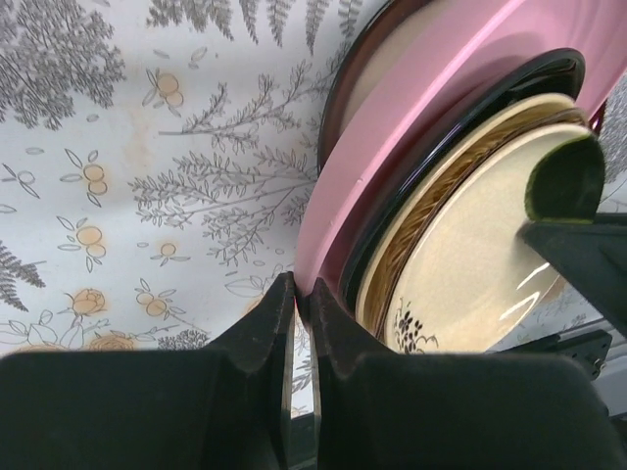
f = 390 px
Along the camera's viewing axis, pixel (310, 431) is 34.0 centimeters out.
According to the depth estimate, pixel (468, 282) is 20.9 centimeters from the camera.
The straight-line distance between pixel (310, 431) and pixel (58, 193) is 27.5 centimeters.
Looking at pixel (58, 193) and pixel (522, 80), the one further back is pixel (58, 193).
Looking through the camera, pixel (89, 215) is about 21.0 centimeters away.
